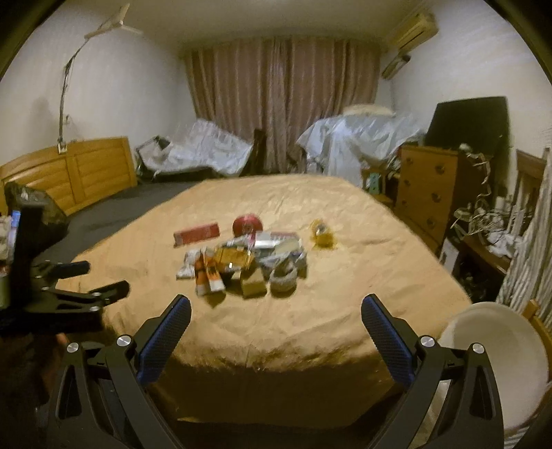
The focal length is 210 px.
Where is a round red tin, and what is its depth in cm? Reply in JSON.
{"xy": [247, 225], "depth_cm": 52.7}
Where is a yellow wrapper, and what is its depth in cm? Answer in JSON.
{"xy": [323, 233], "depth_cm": 49.7}
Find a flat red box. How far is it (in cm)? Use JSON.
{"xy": [197, 233], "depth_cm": 55.1}
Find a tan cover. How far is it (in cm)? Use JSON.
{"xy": [345, 311], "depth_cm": 30.7}
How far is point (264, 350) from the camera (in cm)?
26.5
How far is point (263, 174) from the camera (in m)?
2.552
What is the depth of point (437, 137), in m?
1.191
